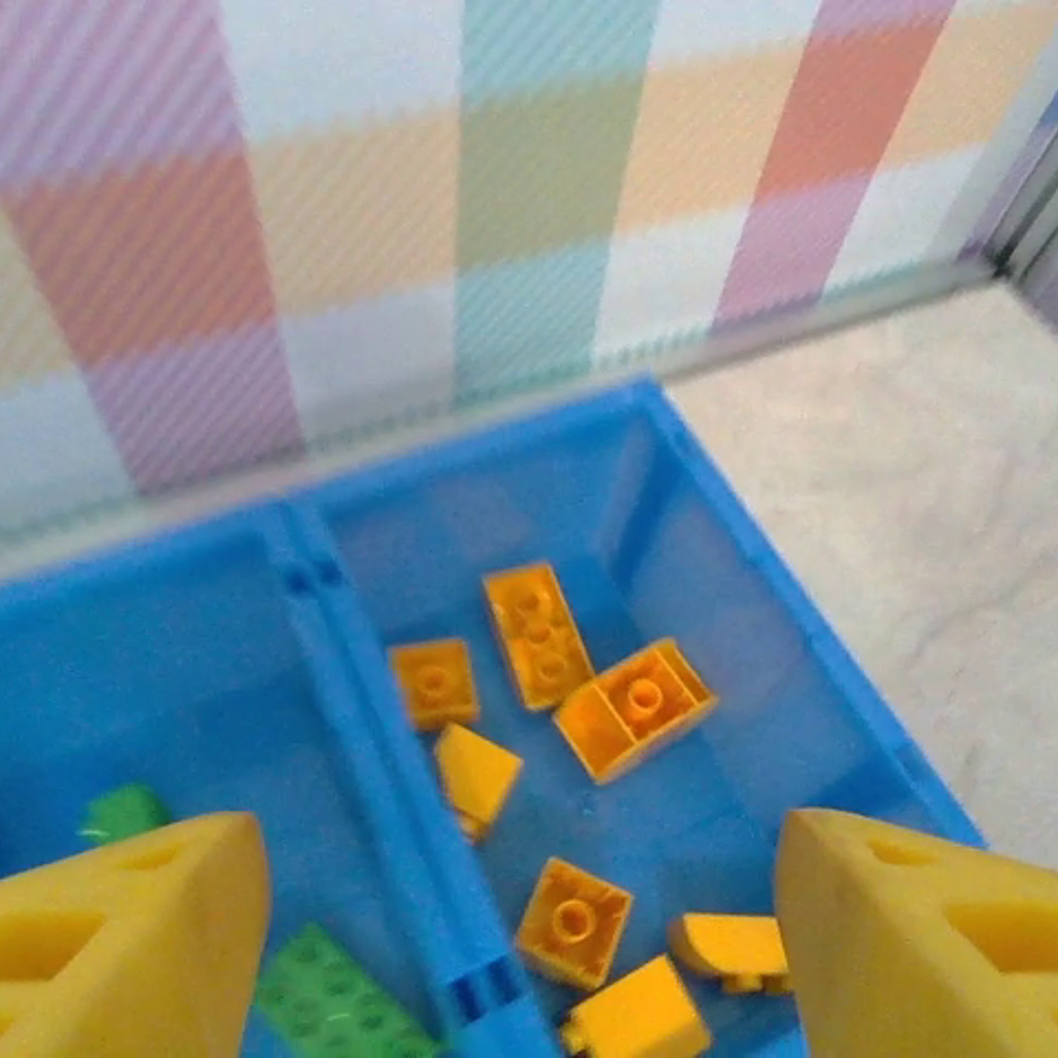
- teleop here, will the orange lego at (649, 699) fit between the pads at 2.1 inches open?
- Yes.
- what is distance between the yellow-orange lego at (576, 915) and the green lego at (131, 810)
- 6.5 inches.
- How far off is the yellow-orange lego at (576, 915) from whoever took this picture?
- 12.0 inches.
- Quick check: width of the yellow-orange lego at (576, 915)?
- 1.4 inches.
